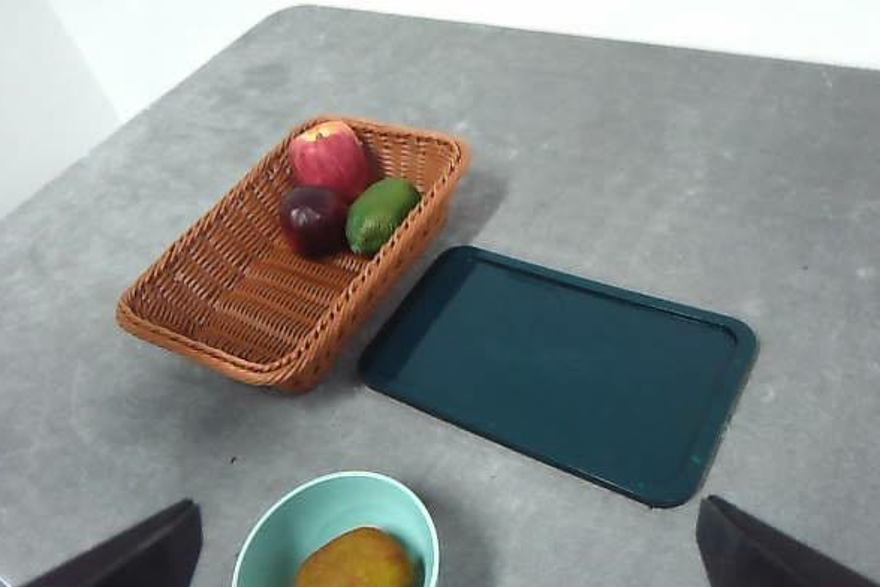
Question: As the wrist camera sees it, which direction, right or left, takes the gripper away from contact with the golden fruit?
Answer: right

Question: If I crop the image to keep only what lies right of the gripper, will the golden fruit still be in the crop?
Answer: no

